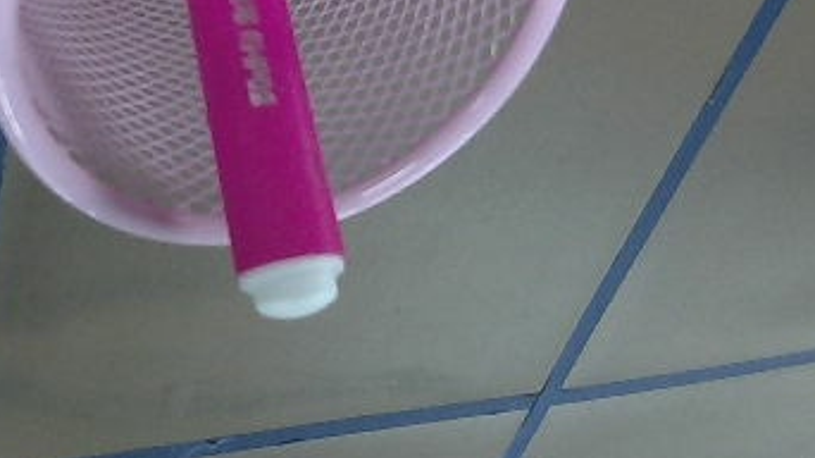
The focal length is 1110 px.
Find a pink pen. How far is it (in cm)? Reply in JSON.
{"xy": [277, 196], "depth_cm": 14.9}
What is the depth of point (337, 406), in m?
0.404
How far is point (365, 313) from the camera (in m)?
0.374
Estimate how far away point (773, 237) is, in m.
0.436
